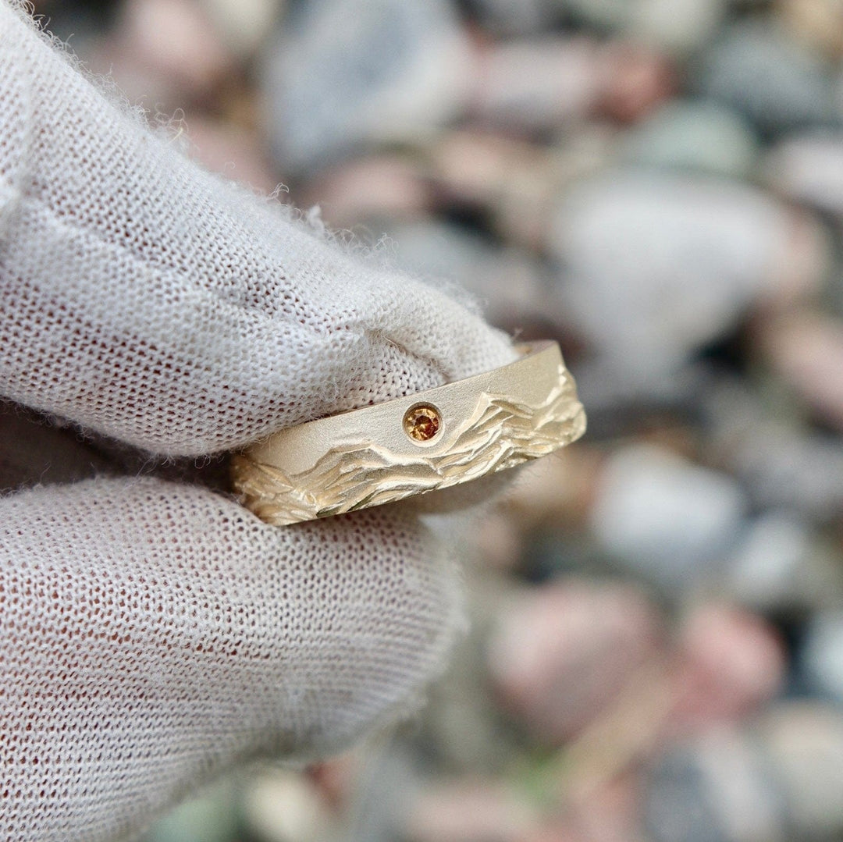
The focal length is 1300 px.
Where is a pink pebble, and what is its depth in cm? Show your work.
Position in the image: (570, 653)
Opposite edges: (506, 704), (644, 596)
Size in pixels = sqrt((644 - 506)^2 + (704 - 596)^2) = 175 px
True size ≈ 2.1 cm
Distance from the camera = focal length * true size / size in pixels = 1300 * 2.1 / 175 = 15.6 cm
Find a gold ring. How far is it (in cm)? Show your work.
Position in the image: (414, 442)
Opposite edges: (237, 492), (576, 393)
Size in pixels = sqrt((576 - 237)^2 + (492 - 393)^2) = 353 px
True size ≈ 2.3 cm
Distance from the camera = focal length * true size / size in pixels = 1300 * 2.3 / 353 = 8.5 cm
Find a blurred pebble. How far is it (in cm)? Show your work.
Position in the image: (672, 263)
Opposite edges: (560, 283), (823, 240)
Size in pixels = sqrt((823 - 560)^2 + (283 - 240)^2) = 266 px
True size ≈ 3.4 cm
Distance from the camera = focal length * true size / size in pixels = 1300 * 3.4 / 266 = 16.6 cm
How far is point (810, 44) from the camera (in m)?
0.176
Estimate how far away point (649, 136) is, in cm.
17.0
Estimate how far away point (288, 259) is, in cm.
8.4
